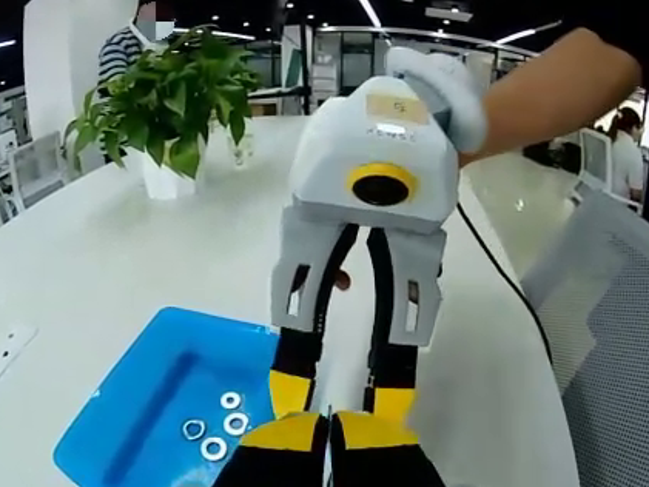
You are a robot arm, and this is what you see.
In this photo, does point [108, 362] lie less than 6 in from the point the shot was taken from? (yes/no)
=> no
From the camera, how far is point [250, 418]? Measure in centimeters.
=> 21.5 cm
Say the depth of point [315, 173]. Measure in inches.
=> 5.2 in
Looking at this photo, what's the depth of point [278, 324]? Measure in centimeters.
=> 15.8 cm
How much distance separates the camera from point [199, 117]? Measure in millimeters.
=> 514 mm
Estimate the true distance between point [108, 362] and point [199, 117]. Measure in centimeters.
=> 42.7 cm
